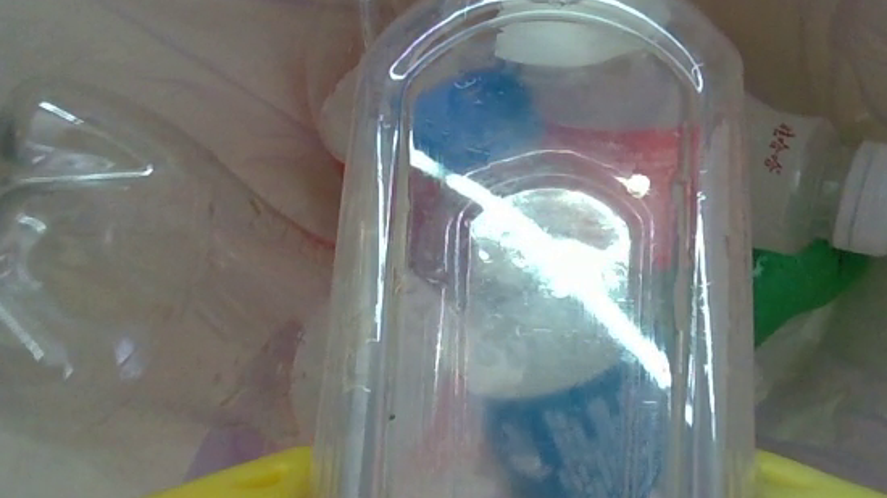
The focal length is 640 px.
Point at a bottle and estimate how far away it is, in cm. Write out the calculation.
Location: (818, 189)
Edge pixels: (798, 252), (833, 130)
Size in pixels = √((833 - 798)² + (252 - 130)²) = 127 px
Real size ≈ 4.9 cm
Distance = focal length × real size / size in pixels = 640 × 4.9 / 127 = 24.7 cm
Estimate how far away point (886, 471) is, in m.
0.309
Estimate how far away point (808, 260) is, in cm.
25.5
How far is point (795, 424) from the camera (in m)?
0.322
